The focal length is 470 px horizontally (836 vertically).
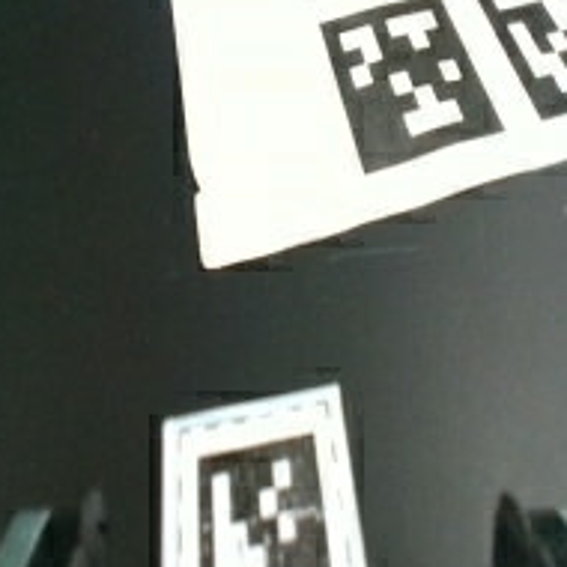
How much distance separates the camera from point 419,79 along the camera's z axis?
0.163 metres

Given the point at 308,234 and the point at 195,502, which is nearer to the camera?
the point at 195,502

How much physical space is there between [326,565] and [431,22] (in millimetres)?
139

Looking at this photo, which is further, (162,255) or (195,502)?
(162,255)

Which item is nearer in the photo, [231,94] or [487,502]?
[487,502]

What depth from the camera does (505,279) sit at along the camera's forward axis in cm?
13.0

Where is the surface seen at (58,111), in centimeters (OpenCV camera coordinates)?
(-7.5, -3.2, 15.5)

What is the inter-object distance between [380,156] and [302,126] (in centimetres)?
2.5

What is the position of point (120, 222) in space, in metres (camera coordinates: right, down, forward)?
(-0.048, -0.010, 0.137)

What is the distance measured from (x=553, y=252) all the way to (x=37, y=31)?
177mm

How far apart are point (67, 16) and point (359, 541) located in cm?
16.0

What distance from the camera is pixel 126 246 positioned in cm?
13.4

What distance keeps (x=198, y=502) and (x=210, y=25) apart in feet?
0.410

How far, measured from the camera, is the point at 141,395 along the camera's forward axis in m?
0.115

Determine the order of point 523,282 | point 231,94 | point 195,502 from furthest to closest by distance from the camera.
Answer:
point 231,94, point 523,282, point 195,502

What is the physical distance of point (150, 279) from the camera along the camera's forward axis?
0.129m

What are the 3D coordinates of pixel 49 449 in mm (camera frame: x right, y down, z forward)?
(-55, 22, 110)

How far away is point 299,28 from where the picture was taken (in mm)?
174

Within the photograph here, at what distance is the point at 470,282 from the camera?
0.426 feet

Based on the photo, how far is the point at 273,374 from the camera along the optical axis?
11.8cm

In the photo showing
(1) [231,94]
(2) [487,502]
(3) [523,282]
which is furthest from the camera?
(1) [231,94]

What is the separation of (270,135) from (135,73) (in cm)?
5.1

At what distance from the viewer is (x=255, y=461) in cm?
7.7
